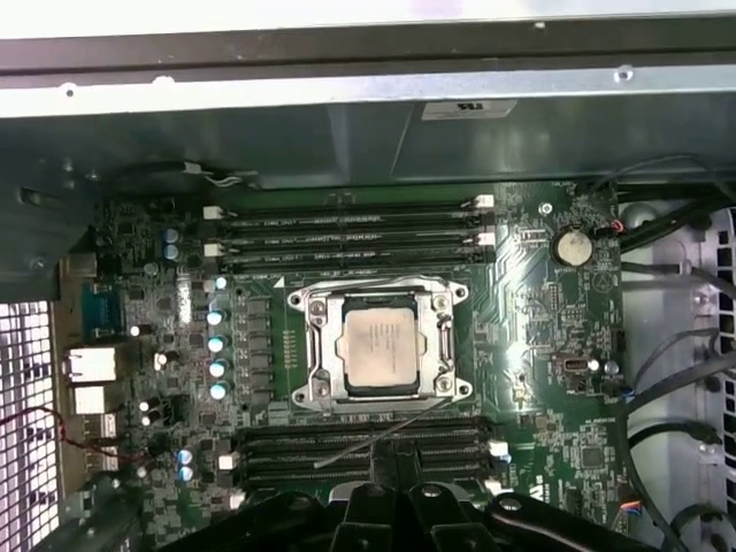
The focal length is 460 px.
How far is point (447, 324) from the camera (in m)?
0.26
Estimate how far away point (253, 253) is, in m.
0.26
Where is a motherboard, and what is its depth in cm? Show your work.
Position in the image: (300, 322)
Endpoints: (134, 370), (623, 344)
Size in the image = sqrt((623 - 134)^2 + (370 - 344)^2) = 490 px
True size: about 28.4 cm
Distance from the camera = focal length * true size / size in the image = 460 * 28.4 / 490 = 26.7 cm
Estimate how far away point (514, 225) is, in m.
0.27
